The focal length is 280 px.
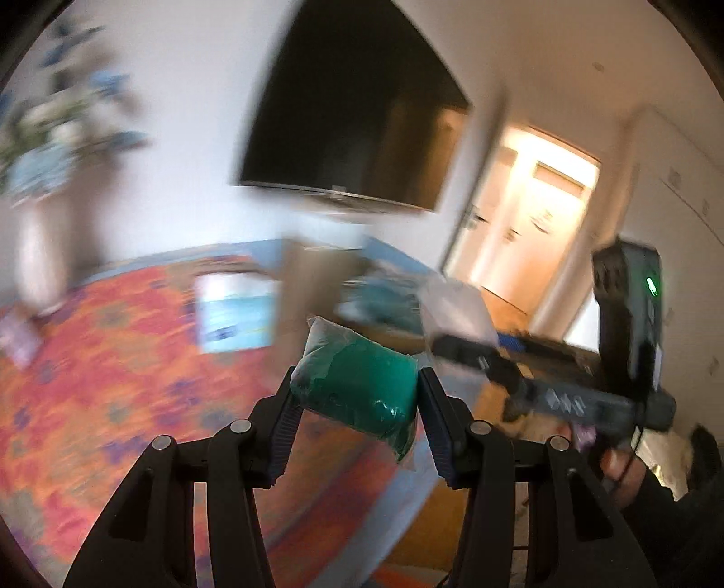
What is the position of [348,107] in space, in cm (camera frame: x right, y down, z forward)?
(-2.2, -41.8, 49.1)

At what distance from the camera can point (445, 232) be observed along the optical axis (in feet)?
5.63

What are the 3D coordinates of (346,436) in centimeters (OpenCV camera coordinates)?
(-1.2, 13.2, 24.9)

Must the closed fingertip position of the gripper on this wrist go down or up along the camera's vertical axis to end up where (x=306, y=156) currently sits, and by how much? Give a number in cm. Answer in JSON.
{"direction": "up", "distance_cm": 32.2}

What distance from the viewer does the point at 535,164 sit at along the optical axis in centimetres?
234.6

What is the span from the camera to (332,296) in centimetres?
24.2

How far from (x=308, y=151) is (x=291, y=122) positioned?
0.08 m

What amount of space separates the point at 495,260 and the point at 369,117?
3228mm

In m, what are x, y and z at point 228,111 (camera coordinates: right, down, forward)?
(-0.245, -0.359, 0.390)

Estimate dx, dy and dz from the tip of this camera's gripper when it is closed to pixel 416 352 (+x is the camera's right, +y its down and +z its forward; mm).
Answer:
(73, 30, 214)

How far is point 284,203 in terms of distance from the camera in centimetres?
63.7

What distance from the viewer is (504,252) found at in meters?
3.16

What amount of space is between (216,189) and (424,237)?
3.931 feet

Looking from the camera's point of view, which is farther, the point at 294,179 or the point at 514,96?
the point at 514,96

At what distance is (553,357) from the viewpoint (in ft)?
0.53

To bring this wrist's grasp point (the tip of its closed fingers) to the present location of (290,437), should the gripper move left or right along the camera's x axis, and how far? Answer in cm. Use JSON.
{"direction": "left", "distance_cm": 2.4}

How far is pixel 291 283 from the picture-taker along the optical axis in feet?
0.76

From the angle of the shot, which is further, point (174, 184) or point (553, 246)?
point (553, 246)

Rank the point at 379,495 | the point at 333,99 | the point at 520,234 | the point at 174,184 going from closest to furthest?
the point at 379,495 → the point at 174,184 → the point at 333,99 → the point at 520,234

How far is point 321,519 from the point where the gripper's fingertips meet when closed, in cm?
14.3

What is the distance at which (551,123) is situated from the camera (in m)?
1.53

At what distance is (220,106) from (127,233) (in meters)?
0.29

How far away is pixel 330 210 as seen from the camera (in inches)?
23.16

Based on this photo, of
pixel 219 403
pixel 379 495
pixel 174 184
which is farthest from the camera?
pixel 174 184

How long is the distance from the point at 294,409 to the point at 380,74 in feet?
2.31

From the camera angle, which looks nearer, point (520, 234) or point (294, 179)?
point (294, 179)

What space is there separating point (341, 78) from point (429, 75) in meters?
0.38
